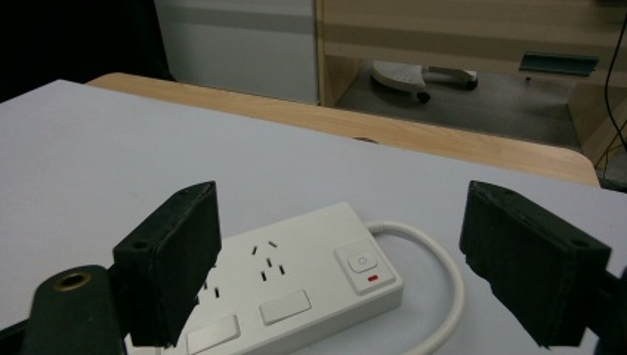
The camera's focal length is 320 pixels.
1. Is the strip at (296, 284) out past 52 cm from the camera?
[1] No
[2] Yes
1
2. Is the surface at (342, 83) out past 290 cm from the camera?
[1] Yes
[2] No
2
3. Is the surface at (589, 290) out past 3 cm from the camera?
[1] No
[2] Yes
2
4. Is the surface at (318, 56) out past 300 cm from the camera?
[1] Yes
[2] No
2
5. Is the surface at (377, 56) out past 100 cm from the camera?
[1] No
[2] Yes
2
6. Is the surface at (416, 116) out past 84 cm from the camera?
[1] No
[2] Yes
2
